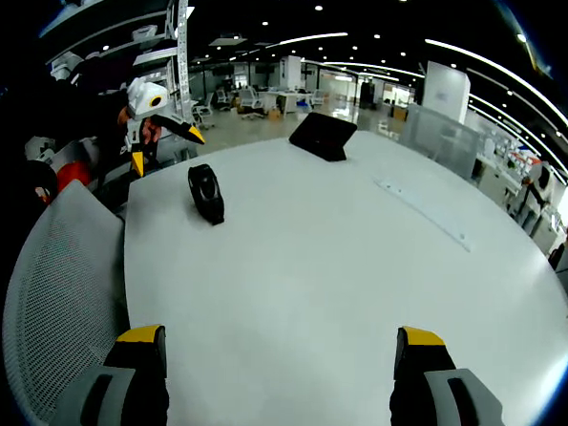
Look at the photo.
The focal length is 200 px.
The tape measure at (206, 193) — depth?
roughly 33.4 centimetres
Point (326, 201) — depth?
roughly 40.2 centimetres
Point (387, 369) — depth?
roughly 15.2 centimetres
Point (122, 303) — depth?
roughly 22.6 centimetres
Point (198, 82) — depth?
roughly 444.8 centimetres
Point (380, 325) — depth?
roughly 19.8 centimetres
